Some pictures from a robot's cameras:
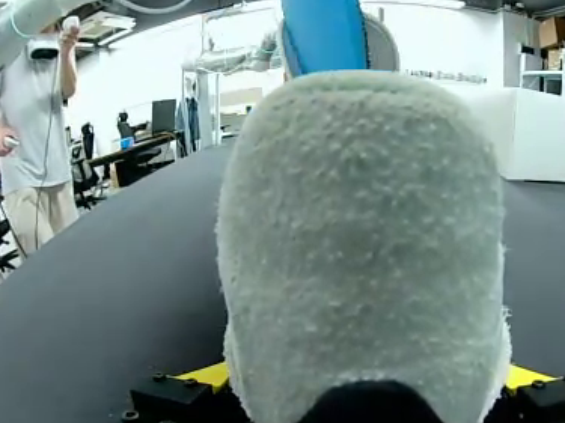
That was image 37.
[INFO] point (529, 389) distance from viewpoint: 2 inches.
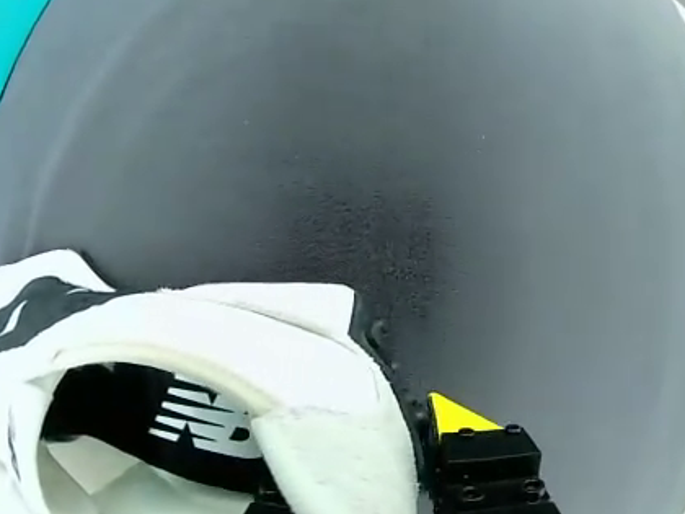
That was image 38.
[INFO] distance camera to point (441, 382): 6 inches.
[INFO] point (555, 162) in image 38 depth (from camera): 6 inches.
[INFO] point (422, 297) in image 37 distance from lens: 2 inches.
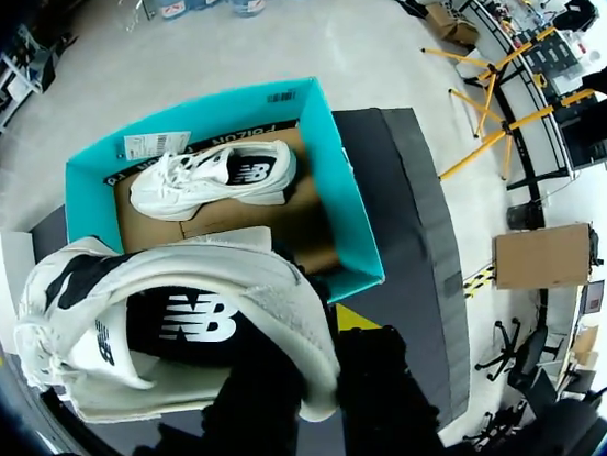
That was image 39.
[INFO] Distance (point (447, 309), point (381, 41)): 80 inches.
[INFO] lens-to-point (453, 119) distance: 56 inches.
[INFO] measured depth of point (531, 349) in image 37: 4 inches.
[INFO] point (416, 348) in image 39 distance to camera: 17 inches.
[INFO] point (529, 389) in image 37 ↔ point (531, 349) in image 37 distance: 3 inches.
